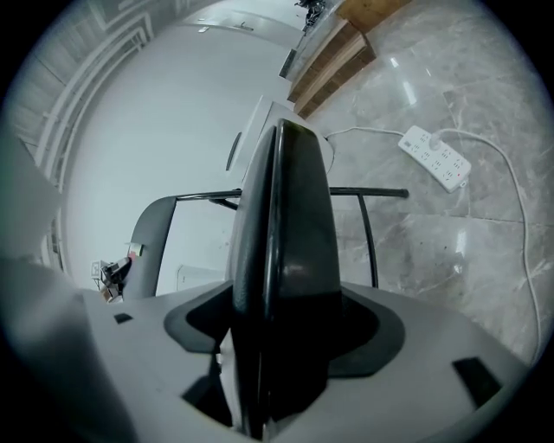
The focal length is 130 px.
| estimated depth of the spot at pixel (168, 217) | 357 millimetres |
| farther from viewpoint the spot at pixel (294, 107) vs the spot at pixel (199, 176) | the spot at pixel (294, 107) |
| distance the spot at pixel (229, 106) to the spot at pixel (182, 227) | 1251 millimetres |
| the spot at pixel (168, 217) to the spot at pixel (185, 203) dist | 786 millimetres |
